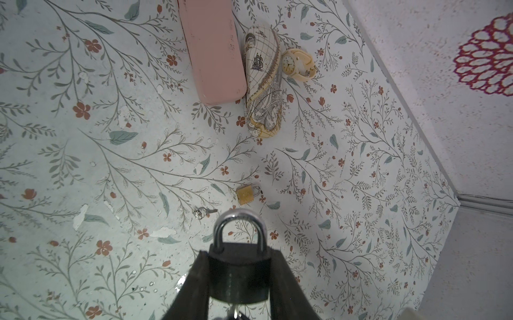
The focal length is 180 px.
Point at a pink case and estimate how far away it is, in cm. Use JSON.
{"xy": [205, 16], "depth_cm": 23.7}
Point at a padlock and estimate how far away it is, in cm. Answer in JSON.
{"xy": [239, 262], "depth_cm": 8.0}
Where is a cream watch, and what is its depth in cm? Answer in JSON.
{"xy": [298, 63], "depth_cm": 31.6}
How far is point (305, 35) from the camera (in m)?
0.333
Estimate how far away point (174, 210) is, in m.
0.261
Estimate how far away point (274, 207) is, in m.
0.322
